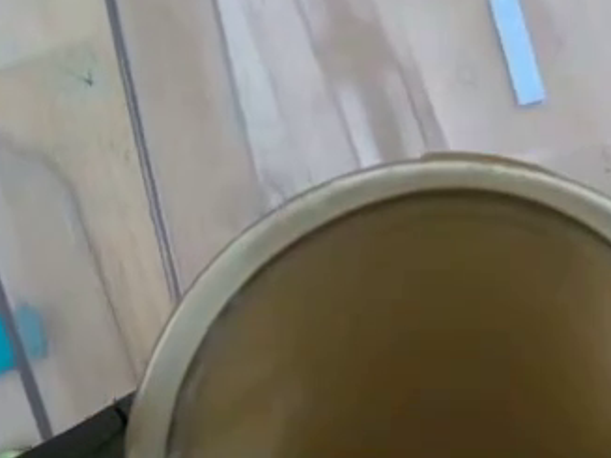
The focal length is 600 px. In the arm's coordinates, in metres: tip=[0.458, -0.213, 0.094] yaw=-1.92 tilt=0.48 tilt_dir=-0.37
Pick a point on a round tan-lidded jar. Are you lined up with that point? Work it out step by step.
Round tan-lidded jar: pixel (454, 386)
Going straight down, the gripper lands at: (421, 352)
Error right in the image ~ -0.003 m
Error up in the image ~ 0.000 m
Image right, in the arm's axes = (cos(yaw), sin(yaw)) = (cos(-1.92), sin(-1.92)) = (-0.342, -0.940)
Image up, in the arm's axes = (-sin(yaw), cos(yaw)) = (0.940, -0.342)
Move = error right * image right + error up * image up = -0.003 * (-0.342, -0.940) + 0.000 * (0.940, -0.342) = (0.001, 0.003) m
New position = tip + move = (0.458, -0.213) + (0.001, 0.003) = (0.459, -0.210) m
Distance to move = sqrt(0.001**2 + 0.003**2) = 0.003 m
Lined up (within 0.02 m)? 0.003 < 0.02, so yes
